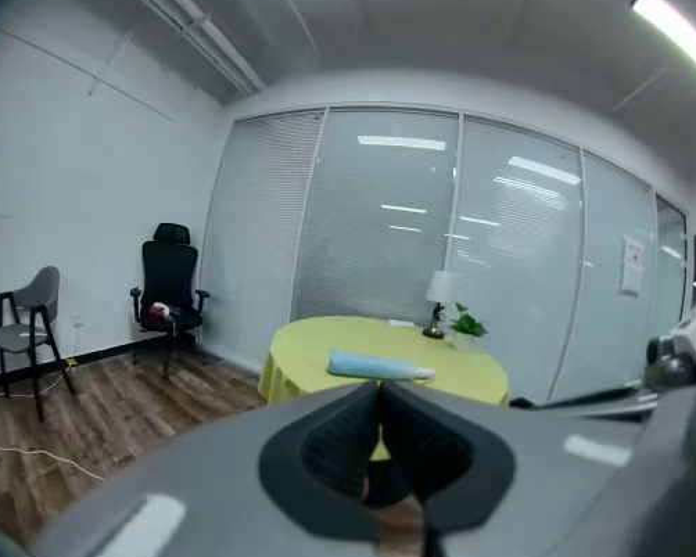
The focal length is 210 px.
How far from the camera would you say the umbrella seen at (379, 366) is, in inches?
about 23.0 in
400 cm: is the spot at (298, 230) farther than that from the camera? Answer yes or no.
no
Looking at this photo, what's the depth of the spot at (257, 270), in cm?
about 169.7 cm
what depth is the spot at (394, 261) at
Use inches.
about 55.1 in
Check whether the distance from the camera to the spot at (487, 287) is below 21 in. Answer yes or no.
no
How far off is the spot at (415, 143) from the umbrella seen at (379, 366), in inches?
about 60.3 in
